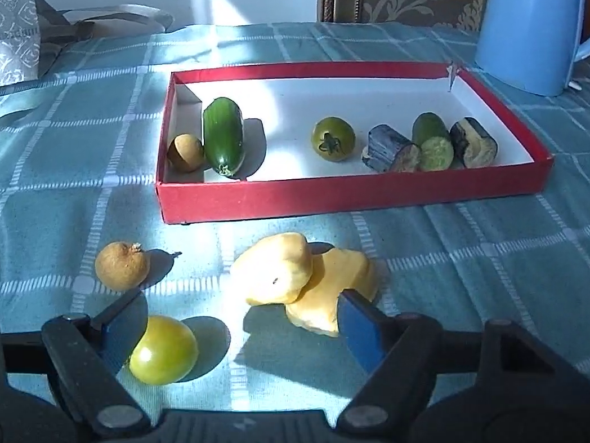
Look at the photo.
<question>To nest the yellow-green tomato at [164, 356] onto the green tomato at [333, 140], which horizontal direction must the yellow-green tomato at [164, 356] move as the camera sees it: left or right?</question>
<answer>Right</answer>
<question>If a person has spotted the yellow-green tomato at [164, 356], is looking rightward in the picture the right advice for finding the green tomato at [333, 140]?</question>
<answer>Yes</answer>
